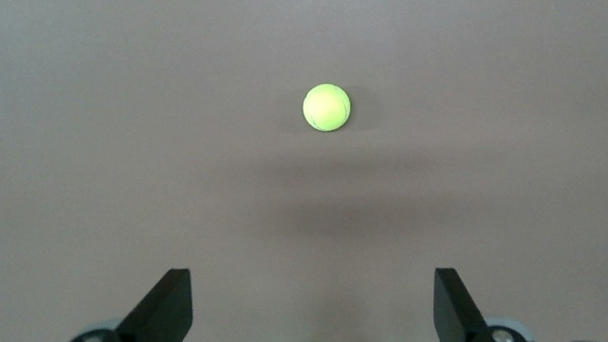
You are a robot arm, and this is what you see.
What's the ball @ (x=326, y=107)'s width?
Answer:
about 69 mm
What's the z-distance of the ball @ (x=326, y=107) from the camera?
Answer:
about 568 mm
